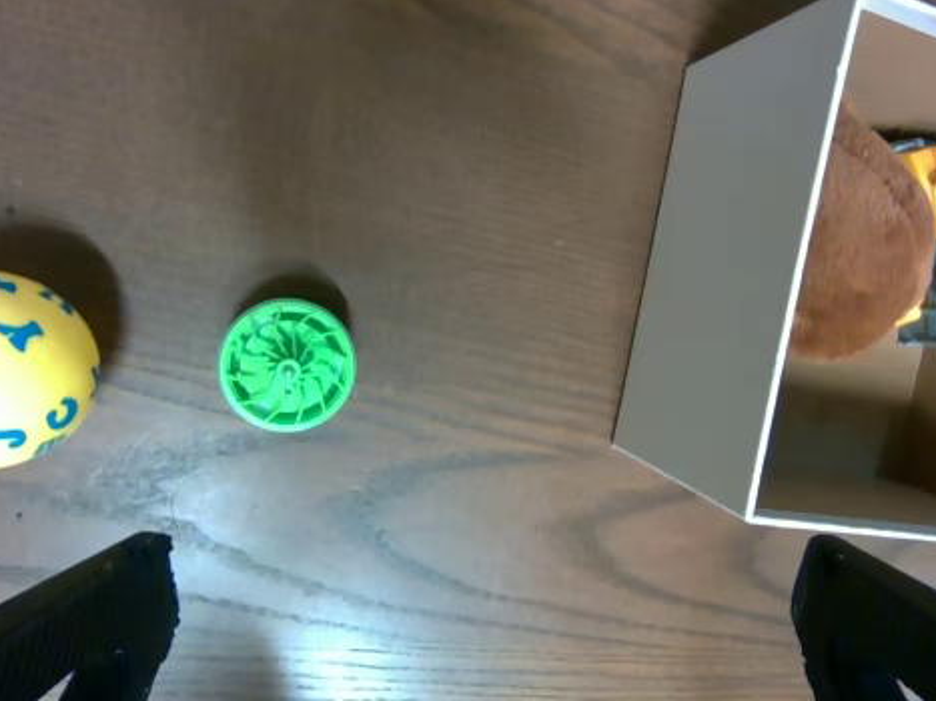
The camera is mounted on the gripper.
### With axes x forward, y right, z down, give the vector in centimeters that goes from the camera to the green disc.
(24.8, -7.2, 0.8)

